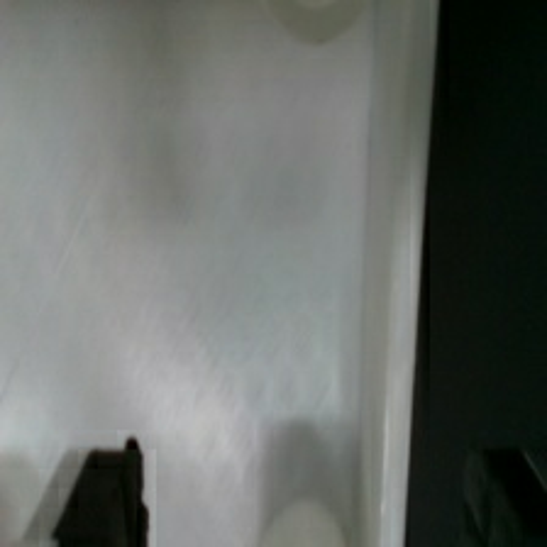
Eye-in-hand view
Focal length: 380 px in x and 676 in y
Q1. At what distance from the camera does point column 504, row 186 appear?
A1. 4.6 in

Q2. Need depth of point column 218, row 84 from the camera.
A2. 4.2 in

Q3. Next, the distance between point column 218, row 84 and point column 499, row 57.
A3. 3.1 in

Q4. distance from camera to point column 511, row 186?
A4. 4.6 in

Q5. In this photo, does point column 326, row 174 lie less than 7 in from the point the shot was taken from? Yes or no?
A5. Yes

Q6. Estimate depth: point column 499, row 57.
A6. 4.3 in

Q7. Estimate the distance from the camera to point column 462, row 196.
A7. 4.6 in

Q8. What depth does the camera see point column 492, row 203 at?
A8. 4.6 in

